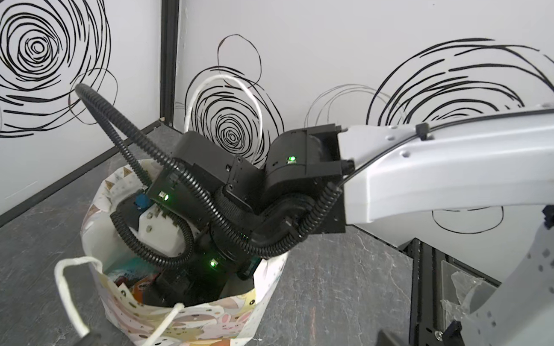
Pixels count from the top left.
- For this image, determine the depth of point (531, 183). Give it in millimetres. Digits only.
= 209
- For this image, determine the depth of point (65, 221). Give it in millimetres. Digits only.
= 486
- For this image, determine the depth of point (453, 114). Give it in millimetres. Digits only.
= 573
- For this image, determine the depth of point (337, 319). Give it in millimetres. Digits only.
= 519
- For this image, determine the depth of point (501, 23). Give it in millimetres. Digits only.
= 491
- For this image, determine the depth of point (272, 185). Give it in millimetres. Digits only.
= 219
